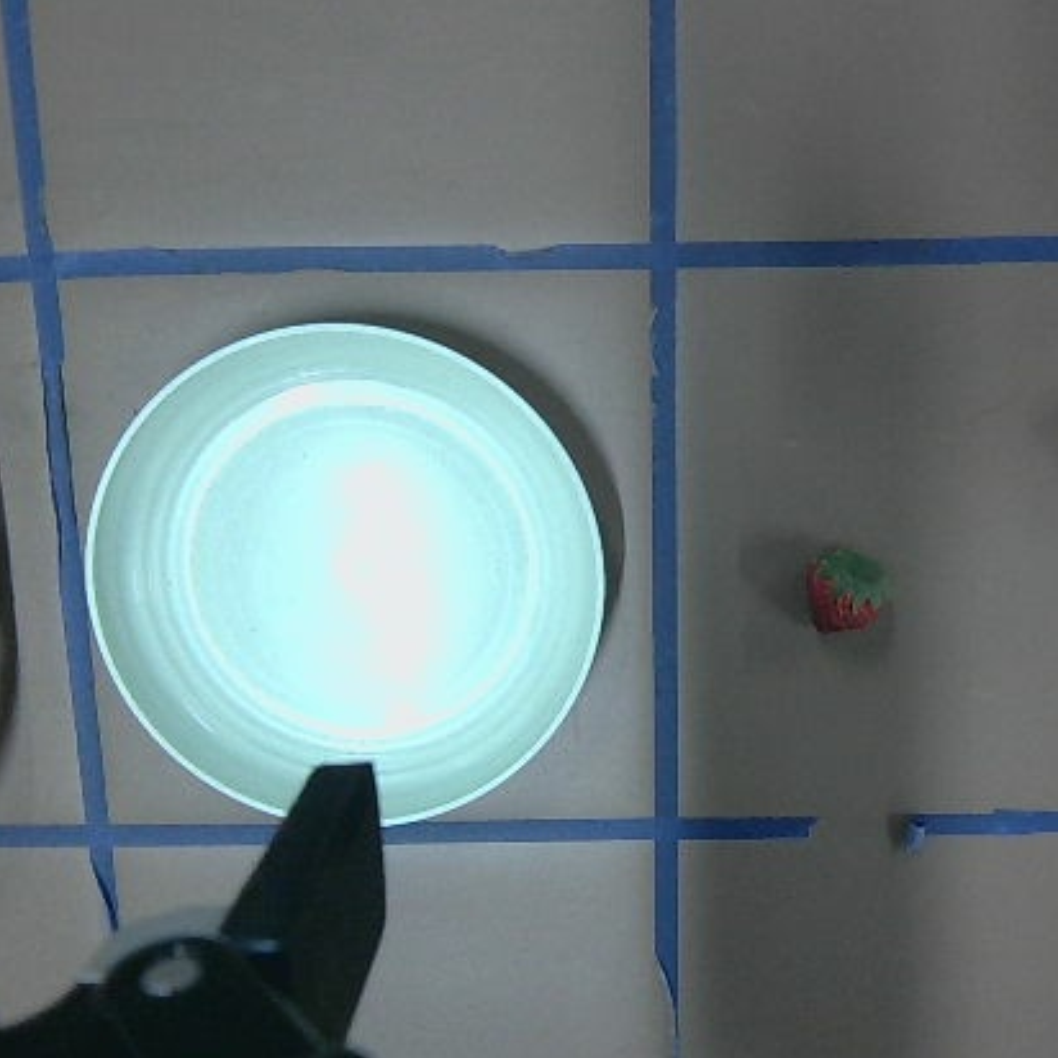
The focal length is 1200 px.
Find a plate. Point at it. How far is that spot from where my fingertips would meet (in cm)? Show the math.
Where the fingertips would meet: pixel (738, 795), depth: about 15.9 cm
Plate: pixel (342, 553), depth: about 47.3 cm
Ahead = object depth - fingertip depth = 47.3 - 15.9 = 31.4 cm
Right of the fingertips: about -13.3 cm
Down from the fingertips: about -1.9 cm
Distance = sqrt(ahead^2 + right^2 + down^2) = sqrt(31.4^2 + (-13.3)^2 + (-1.9)^2) = 34.2 cm
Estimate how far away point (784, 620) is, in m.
0.487
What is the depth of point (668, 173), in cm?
45.2
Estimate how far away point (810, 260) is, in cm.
45.9
